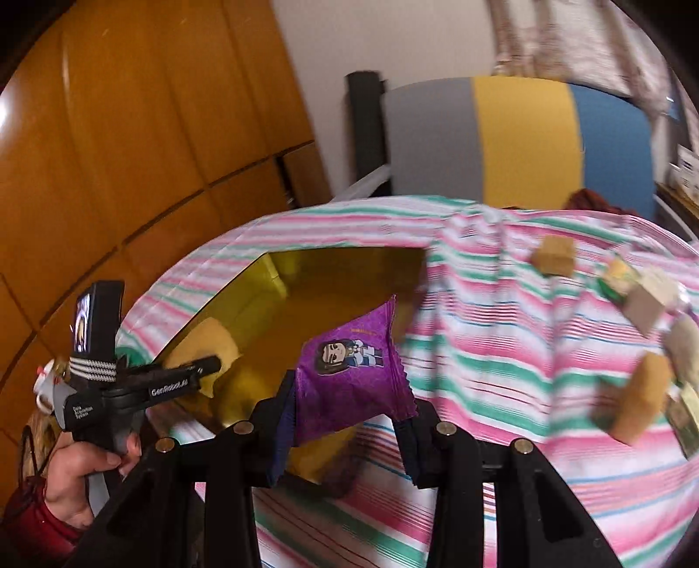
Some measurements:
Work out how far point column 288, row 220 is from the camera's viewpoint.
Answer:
65.8 centimetres.
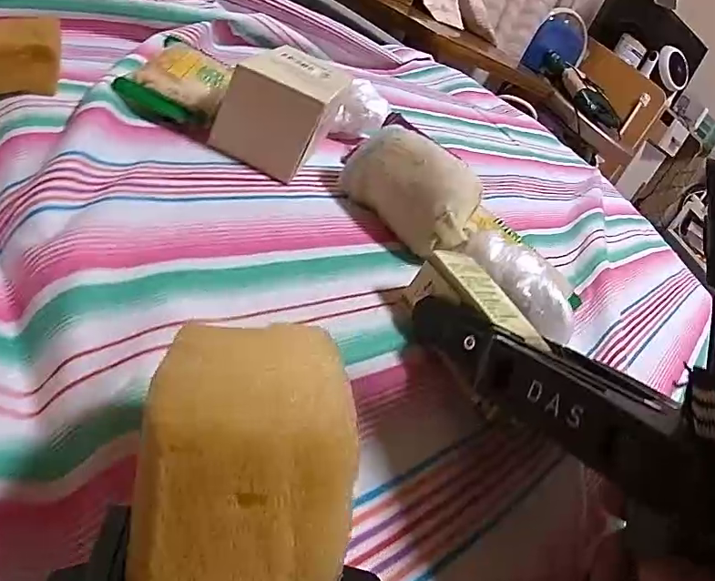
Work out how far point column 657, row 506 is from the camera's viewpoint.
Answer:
12.8 centimetres.
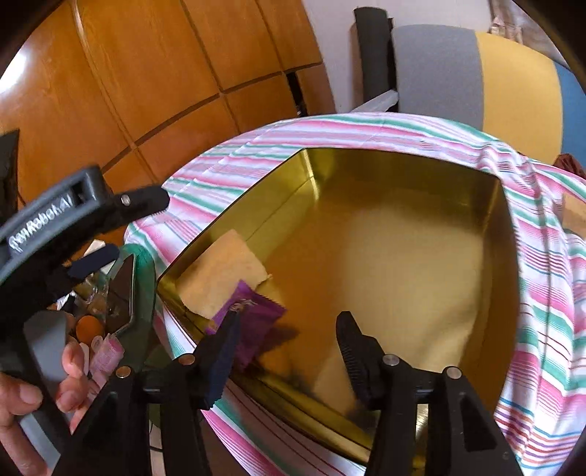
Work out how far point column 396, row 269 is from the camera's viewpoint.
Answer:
18.7 centimetres.
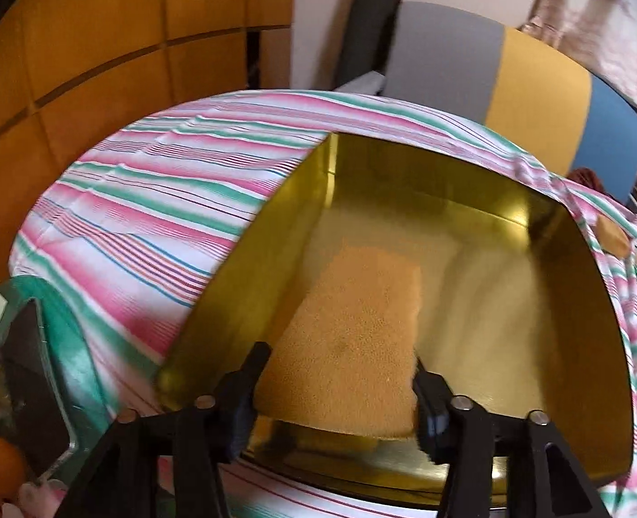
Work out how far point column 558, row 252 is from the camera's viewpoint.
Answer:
21.1 centimetres.
